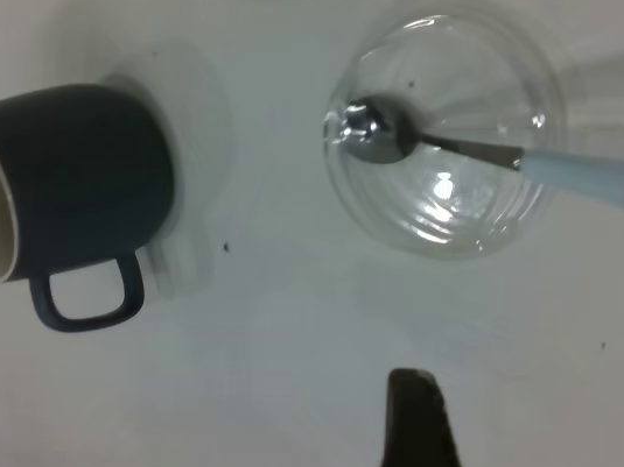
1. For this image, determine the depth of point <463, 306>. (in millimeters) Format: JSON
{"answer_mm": 270}
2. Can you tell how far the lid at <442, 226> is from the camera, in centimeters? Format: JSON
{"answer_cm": 26.7}
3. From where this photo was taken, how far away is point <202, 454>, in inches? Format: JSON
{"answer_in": 16.3}
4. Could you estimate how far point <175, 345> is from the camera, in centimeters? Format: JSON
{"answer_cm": 40.3}
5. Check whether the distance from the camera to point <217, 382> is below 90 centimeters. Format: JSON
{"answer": true}
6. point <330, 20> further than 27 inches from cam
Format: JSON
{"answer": false}
